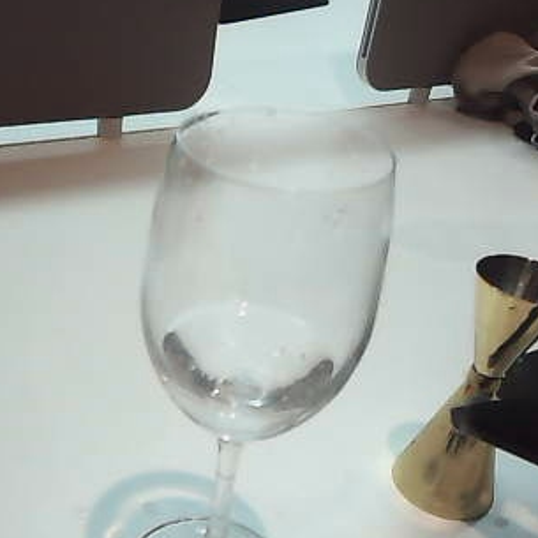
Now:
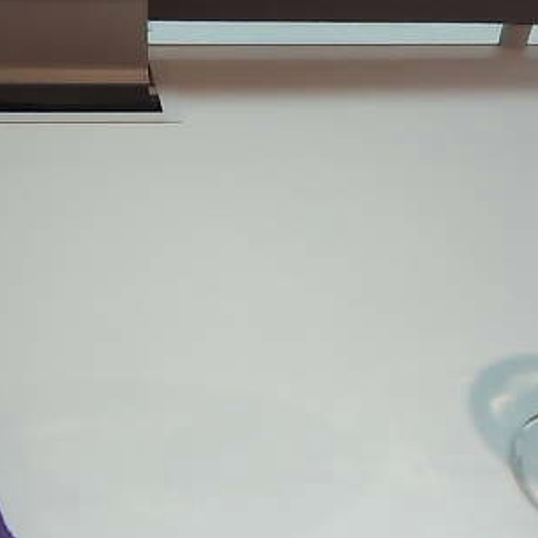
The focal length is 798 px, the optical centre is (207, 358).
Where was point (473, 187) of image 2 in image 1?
[80, 302]
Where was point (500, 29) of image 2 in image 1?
[95, 122]
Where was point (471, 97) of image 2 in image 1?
[75, 200]
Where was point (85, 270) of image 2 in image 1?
out of view
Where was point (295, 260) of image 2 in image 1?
out of view
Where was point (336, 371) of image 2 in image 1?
out of view
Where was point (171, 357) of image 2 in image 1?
out of view
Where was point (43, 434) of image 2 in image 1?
out of view
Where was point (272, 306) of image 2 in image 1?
out of view
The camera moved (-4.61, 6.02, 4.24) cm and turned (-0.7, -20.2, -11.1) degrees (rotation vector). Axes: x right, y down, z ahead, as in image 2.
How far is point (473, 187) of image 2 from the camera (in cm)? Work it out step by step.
In image 1: (80, 302)
Lens distortion: small
With the camera's turn undone = (80, 302) rotated by (0.7, 20.2, 11.1) degrees = (377, 296)
Parallax in y = 296 - 187 = 109 px
Pixels from centre = 296 - 358 = -62 px
Depth = (focal length × move down - pixels from centre × move ahead) / parallax = (798 × 6.02 - (-62) × 4.24) / 109 = (4803.96 - (-262.88)) / 109 = 5066.84 / 109 = 46.5 cm
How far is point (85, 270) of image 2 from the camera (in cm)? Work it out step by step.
In image 1: out of view, so can't triangulate
Depth ≈ 38.1 cm
